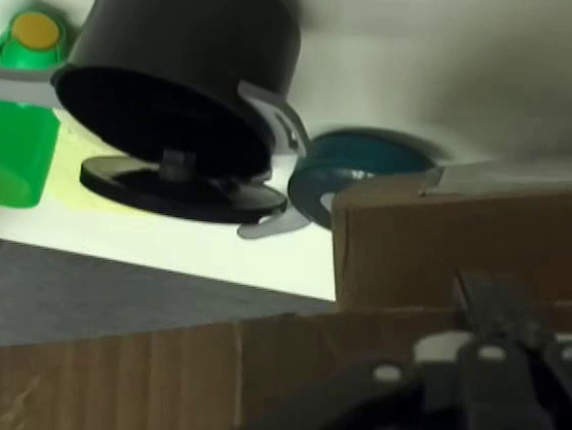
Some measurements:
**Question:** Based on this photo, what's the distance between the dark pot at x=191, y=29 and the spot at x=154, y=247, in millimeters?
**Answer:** They're about 469 millimeters apart.

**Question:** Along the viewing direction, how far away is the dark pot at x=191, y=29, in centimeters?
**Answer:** Maybe 35.5 centimeters.

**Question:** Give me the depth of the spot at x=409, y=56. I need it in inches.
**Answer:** I'd estimate 16.7 inches.

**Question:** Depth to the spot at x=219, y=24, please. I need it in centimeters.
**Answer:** That's 36.4 centimeters.

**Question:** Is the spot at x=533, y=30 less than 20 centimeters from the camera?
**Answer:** No

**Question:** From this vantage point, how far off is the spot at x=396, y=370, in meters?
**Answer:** Its depth is about 0.120 meters.

